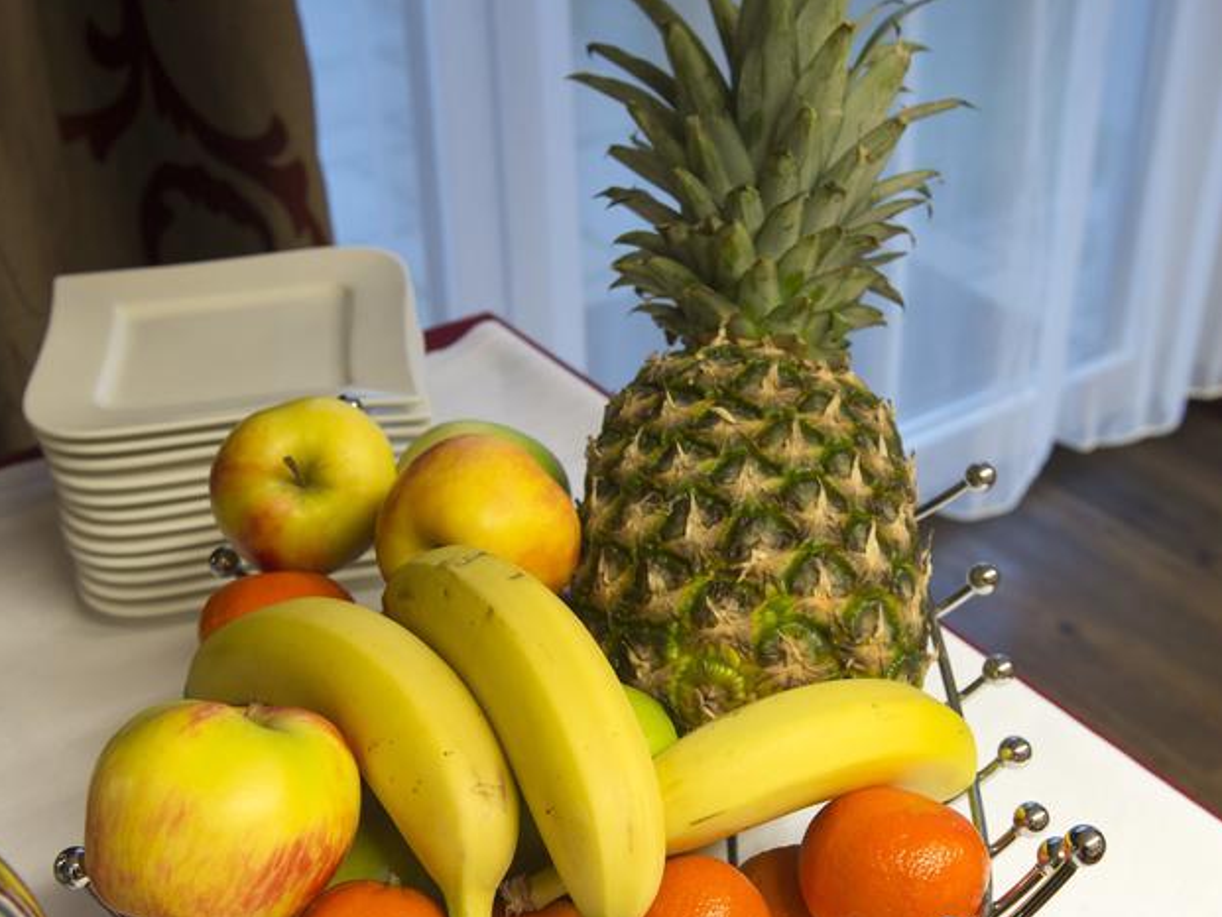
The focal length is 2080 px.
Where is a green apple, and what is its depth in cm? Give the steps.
Pixel: (219, 819)
Edges: (87, 855), (363, 780)
Apparent size = √((363 - 87)² + (855 - 780)²) = 286 px
Real size ≈ 7.9 cm
Distance = focal length · real size / apparent size = 2080 · 7.9 / 286 = 57.5 cm
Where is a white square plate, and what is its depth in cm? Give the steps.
Pixel: (221, 339)
Edges: (32, 374), (410, 311)
Apparent size = √((410 - 32)² + (374 - 311)²) = 383 px
Real size ≈ 16.9 cm
Distance = focal length · real size / apparent size = 2080 · 16.9 / 383 = 91.8 cm
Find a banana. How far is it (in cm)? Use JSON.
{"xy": [555, 760], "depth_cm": 59.6}
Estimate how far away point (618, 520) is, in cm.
72.3
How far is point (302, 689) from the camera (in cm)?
62.7
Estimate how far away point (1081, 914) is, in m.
0.702
